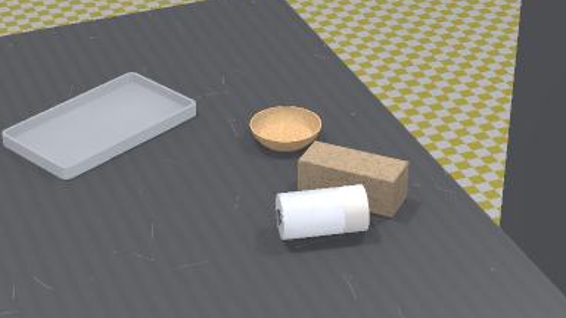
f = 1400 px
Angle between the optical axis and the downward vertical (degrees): 59
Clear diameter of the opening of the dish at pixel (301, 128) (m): 0.054
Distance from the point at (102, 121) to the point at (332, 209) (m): 0.248
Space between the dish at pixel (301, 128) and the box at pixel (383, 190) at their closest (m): 0.030
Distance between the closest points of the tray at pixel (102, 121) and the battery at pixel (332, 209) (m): 0.157
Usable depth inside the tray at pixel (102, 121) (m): 0.008
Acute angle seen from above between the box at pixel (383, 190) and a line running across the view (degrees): 25
